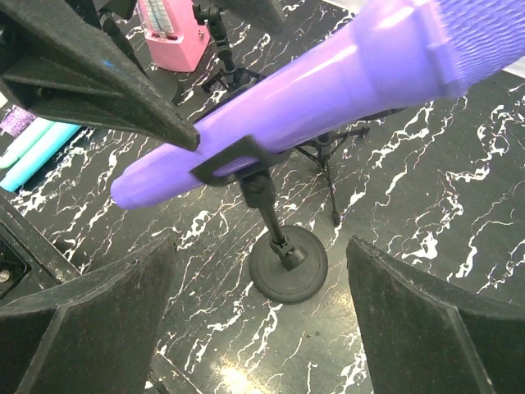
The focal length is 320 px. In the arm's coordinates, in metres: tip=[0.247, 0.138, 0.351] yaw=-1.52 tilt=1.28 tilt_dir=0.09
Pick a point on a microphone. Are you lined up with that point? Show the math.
Microphone: pixel (407, 52)
Spot straight below the gripper: (293, 309)
Offset right in the image ~ 0.057 m
Offset up in the image ~ 0.043 m
Image right, in the arm's axes = (cos(yaw), sin(yaw)) = (cos(-1.52), sin(-1.52)) = (0.051, -0.999)
Image up, in the arm's axes = (-sin(yaw), cos(yaw)) = (0.999, 0.051)
Move = offset right * image right + offset up * image up = 0.057 * (0.051, -0.999) + 0.043 * (0.999, 0.051) = (0.046, -0.055) m
Target = tip + move = (0.247, 0.138) + (0.046, -0.055) = (0.293, 0.083) m
Distance to move = sqrt(0.046**2 + (-0.055)**2) = 0.072 m
Lined up (within 0.02 m)? 0.072 >= 0.02, so no
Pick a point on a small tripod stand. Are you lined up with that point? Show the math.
Small tripod stand: pixel (235, 75)
Spot straight below the gripper: (293, 309)
Offset right in the image ~ -0.075 m
Offset up in the image ~ 0.341 m
Image right, in the arm's axes = (cos(yaw), sin(yaw)) = (cos(-1.52), sin(-1.52)) = (0.051, -0.999)
Image up, in the arm's axes = (-sin(yaw), cos(yaw)) = (0.999, 0.051)
Move = offset right * image right + offset up * image up = -0.075 * (0.051, -0.999) + 0.341 * (0.999, 0.051) = (0.337, 0.092) m
Target = tip + move = (0.247, 0.138) + (0.337, 0.092) = (0.584, 0.230) m
Distance to move = sqrt(0.337**2 + 0.092**2) = 0.349 m
Lined up (within 0.02 m)? 0.349 >= 0.02, so no
